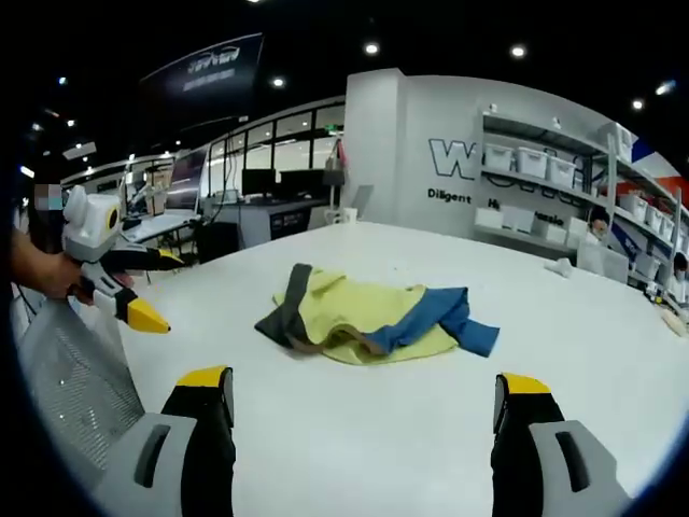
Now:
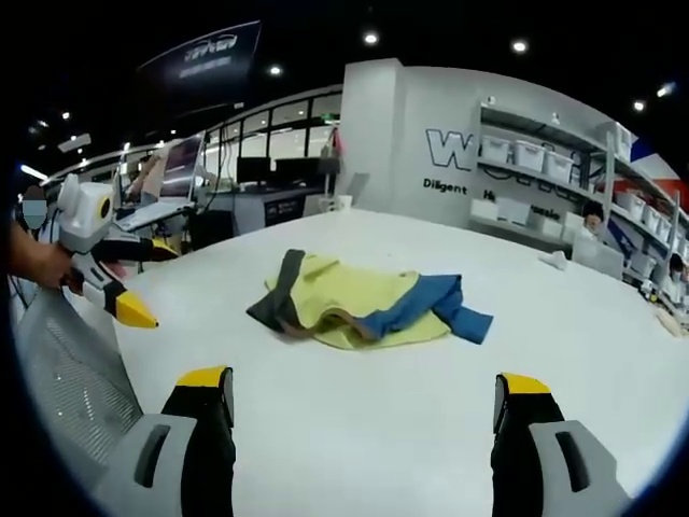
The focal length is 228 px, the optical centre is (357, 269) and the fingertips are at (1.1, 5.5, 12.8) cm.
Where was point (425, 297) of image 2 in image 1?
[432, 311]
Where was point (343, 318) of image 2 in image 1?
[351, 333]
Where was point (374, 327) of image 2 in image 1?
[383, 342]
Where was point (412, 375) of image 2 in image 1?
[420, 389]
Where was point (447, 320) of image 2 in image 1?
[454, 334]
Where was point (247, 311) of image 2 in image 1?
[255, 327]
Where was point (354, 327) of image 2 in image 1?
[363, 343]
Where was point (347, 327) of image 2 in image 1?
[355, 343]
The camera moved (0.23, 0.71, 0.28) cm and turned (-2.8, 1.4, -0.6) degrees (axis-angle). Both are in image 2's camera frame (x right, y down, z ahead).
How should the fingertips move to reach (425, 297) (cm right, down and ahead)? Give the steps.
Same point in image 1: (432, 311)
Lens distortion: small
Corrected for the turn = (432, 311) rotated by (2.8, -1.4, 0.6) degrees = (425, 300)
Disparity in y = 300 - 297 = 3 px, too small to triangulate
Depth by eye: about 36.6 cm
Right of the camera: about 11.4 cm
Down from the camera: about 4.8 cm
Offset = (right, down, depth) - fingertips = (11.4, 4.8, 36.6) - (1.1, 5.5, 12.8) = (10.3, -0.7, 23.8) cm
Between the fingers? no
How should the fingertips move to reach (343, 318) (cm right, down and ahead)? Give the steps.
Same point in image 1: (351, 333)
Lens distortion: small
Corrected for the turn = (351, 333) rotated by (2.8, -1.4, 0.6) degrees = (345, 321)
Disparity in y = 321 - 318 = 3 px, too small to triangulate
Depth by eye: about 29.0 cm
Right of the camera: about -1.7 cm
Down from the camera: about 6.4 cm
Offset = (right, down, depth) - fingertips = (-1.7, 6.4, 29.0) - (1.1, 5.5, 12.8) = (-2.8, 0.9, 16.2) cm
Between the fingers? no
